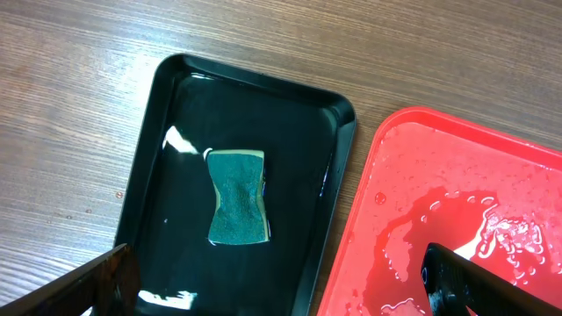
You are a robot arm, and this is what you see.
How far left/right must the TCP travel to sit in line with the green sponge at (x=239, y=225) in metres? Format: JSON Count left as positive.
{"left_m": 0.040}

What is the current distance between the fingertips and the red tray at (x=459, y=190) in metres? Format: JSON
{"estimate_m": 0.286}

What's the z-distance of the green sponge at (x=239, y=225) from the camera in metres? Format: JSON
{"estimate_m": 0.270}

